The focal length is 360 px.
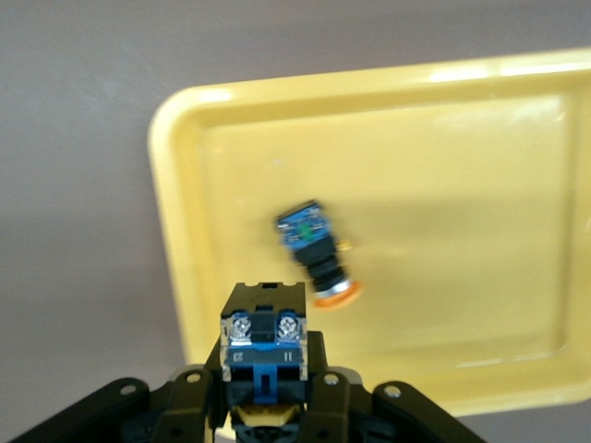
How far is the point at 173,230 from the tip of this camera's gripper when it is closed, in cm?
12.0

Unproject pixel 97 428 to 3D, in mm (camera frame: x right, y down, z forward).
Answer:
(-54, 55, 95)

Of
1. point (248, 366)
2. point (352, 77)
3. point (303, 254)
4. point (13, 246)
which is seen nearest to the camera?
point (248, 366)

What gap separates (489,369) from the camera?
302mm

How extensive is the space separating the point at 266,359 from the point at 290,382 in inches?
0.43

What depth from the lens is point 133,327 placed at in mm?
286

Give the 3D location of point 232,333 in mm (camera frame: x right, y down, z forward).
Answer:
(-22, 37, 120)

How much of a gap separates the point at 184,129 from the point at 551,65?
9.57 inches

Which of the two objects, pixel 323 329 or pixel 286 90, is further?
pixel 323 329

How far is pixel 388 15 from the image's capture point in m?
0.248

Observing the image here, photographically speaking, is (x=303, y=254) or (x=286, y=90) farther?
(x=303, y=254)

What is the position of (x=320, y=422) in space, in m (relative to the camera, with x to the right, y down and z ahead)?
(0.006, 0.051, 0.090)

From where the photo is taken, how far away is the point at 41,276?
27.5 centimetres

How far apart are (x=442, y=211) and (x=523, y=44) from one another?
132mm

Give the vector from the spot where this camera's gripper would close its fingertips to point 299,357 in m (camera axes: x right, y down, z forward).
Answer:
(0.011, -0.016, -0.047)

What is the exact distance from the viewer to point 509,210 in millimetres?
278

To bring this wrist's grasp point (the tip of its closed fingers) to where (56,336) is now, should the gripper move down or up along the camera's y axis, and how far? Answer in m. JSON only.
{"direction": "down", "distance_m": 0.032}

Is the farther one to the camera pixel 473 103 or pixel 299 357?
pixel 473 103

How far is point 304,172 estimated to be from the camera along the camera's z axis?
0.266 meters

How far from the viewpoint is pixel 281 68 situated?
0.828 ft

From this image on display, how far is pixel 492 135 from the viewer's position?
0.266 meters

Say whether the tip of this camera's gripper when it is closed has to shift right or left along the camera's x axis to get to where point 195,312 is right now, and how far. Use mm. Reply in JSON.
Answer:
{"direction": "left", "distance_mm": 63}

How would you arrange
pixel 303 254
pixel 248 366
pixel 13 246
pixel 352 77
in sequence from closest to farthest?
pixel 248 366 → pixel 352 77 → pixel 303 254 → pixel 13 246

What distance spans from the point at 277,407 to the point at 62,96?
257 mm

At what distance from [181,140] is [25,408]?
0.867 ft

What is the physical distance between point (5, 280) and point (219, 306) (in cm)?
16.7

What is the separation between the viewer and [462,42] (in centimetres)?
25.3
